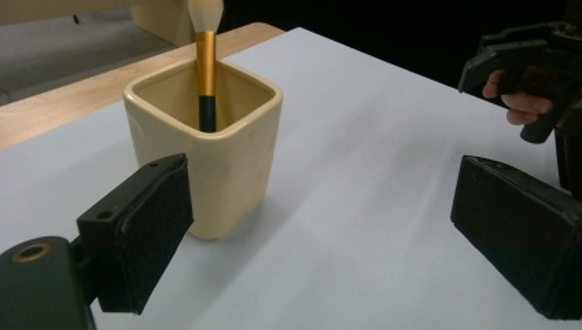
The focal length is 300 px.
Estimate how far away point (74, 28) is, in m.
1.880
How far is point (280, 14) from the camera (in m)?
1.261
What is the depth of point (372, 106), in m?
0.443
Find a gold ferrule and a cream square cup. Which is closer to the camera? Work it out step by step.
Gold ferrule: at (206, 36), depth ≈ 21.5 cm
Cream square cup: at (229, 154), depth ≈ 17.7 cm
Comparison: 17.7 < 21.5
Closer to the camera: cream square cup
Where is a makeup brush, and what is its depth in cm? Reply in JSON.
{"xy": [206, 15], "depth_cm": 20.7}
